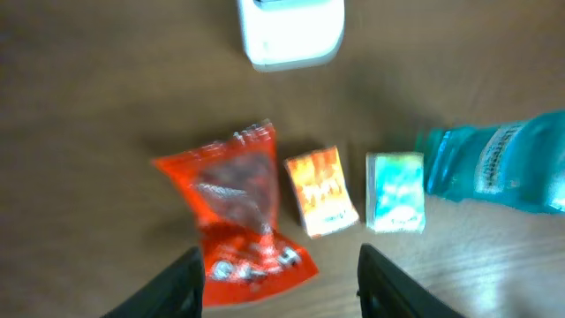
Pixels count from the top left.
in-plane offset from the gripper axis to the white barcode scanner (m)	0.01 to the right, 0.07 up
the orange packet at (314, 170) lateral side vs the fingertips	right
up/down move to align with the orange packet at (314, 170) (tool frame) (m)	0.05 down
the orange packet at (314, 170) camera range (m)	0.26
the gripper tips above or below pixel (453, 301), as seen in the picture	above
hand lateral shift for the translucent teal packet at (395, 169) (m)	0.11 to the right
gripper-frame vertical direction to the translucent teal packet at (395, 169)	down
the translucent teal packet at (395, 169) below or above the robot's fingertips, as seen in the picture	above
